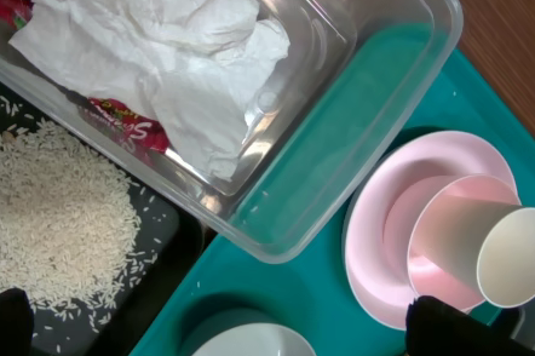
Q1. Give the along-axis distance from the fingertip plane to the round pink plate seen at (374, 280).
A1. about 21.1 centimeters

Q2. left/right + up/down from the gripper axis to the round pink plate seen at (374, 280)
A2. 14.2 centimeters right and 17.7 centimeters down

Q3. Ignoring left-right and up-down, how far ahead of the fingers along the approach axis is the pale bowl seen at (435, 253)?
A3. about 18.4 centimeters

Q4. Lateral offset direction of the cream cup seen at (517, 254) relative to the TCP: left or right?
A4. right

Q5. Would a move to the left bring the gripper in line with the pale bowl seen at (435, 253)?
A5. nope

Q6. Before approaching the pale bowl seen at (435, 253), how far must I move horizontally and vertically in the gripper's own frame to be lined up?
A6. 17.3 centimeters right and 12.6 centimeters down

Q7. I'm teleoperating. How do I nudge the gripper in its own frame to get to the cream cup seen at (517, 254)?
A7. 21.5 centimeters right, 10.6 centimeters down and 15.7 centimeters forward

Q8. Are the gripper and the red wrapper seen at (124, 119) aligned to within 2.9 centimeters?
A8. nope

